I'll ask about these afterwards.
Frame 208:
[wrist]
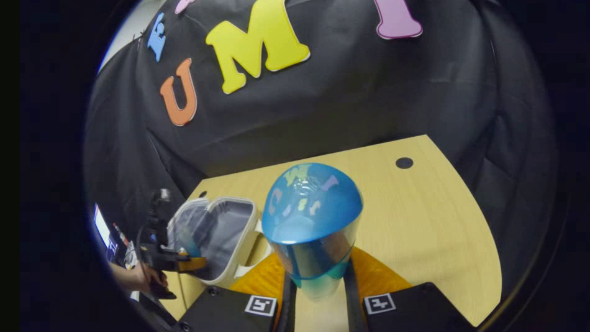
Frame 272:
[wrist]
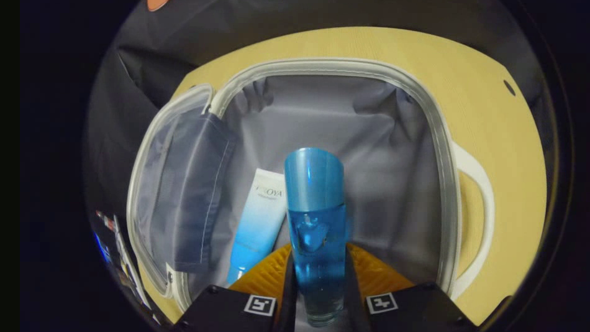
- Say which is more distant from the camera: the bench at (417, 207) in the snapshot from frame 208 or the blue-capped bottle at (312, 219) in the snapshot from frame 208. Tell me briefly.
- The bench is more distant.
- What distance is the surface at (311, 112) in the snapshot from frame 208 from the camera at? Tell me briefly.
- Looks like 67 centimetres.
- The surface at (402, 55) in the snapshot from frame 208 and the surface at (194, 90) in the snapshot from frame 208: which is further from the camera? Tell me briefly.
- That would be the surface at (194, 90) in the snapshot from frame 208.
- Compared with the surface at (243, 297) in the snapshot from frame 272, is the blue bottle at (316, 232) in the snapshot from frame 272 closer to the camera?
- No.
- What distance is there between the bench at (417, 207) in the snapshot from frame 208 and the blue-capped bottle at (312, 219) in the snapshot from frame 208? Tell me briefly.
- roughly 44 centimetres
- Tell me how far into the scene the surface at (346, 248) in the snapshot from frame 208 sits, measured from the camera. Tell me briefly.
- Its depth is about 8 centimetres.
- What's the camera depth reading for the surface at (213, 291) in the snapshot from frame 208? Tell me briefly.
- 7 centimetres.
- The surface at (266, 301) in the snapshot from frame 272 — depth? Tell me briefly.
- It's about 7 centimetres away.
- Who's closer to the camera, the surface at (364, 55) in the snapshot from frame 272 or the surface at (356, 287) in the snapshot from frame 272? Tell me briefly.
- The surface at (356, 287) in the snapshot from frame 272, I think.
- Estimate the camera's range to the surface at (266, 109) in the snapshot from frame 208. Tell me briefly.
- About 69 centimetres.
